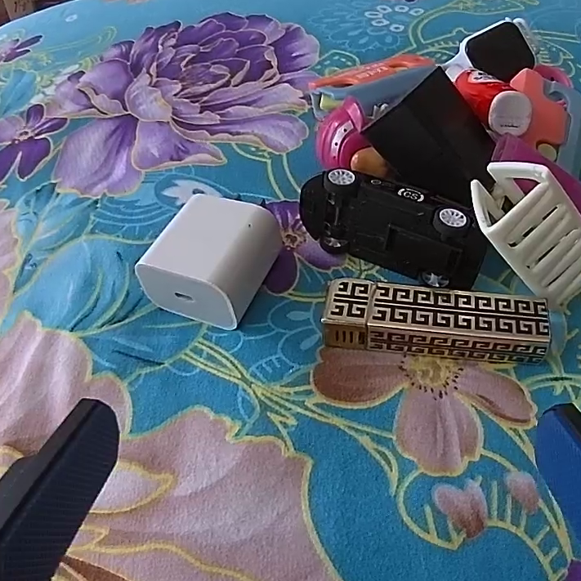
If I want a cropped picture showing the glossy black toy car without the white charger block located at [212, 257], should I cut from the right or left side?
left
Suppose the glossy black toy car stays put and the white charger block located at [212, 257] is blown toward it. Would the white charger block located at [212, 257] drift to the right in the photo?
yes
